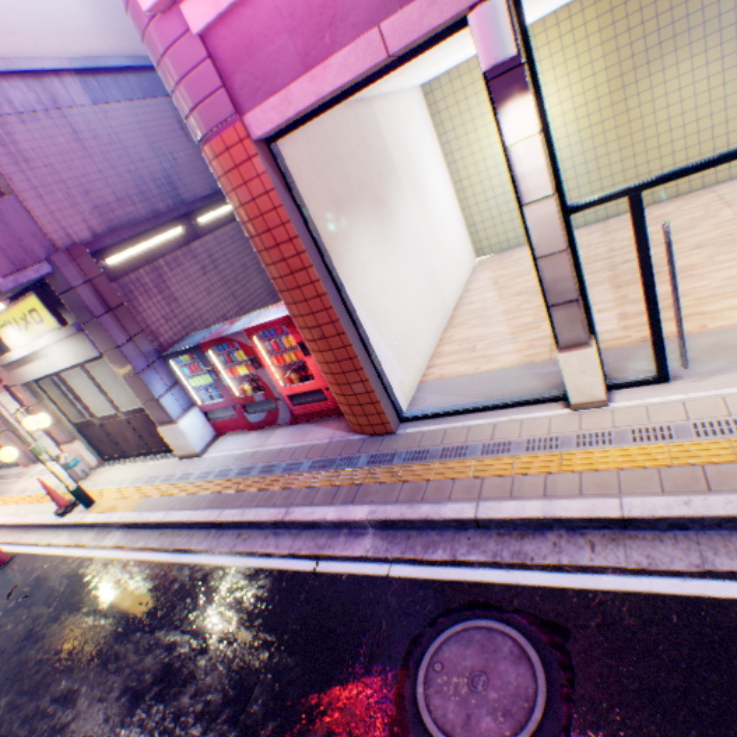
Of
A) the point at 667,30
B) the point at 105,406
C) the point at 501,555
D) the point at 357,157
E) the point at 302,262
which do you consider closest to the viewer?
the point at 501,555

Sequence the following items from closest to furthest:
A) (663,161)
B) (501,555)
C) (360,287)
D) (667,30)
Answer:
(501,555), (360,287), (667,30), (663,161)

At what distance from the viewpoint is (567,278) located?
4.80m

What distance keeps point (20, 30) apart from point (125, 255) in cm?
392

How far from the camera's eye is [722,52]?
29.2 ft

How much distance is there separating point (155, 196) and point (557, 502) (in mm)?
9566

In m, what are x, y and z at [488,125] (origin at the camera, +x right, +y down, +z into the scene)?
(2.82, -5.67, 10.83)

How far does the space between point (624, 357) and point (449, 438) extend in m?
2.57

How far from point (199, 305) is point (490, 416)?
6.95 metres

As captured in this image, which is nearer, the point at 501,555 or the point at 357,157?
the point at 501,555

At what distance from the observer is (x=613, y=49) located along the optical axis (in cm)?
941

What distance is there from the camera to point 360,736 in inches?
138

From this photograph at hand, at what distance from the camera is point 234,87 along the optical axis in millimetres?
4937

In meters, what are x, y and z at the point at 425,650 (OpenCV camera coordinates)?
(0.51, 2.54, 3.89)

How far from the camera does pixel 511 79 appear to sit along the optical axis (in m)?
4.09

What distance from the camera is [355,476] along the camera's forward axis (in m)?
6.24

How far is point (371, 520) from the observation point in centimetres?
538

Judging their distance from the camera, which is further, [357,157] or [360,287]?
[357,157]

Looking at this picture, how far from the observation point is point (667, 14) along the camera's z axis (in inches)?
350

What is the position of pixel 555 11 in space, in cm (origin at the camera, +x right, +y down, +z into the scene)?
(376, -713, 942)

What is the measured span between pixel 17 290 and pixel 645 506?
9541 millimetres

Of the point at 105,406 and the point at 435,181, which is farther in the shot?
the point at 105,406

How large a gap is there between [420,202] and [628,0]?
17.4 ft
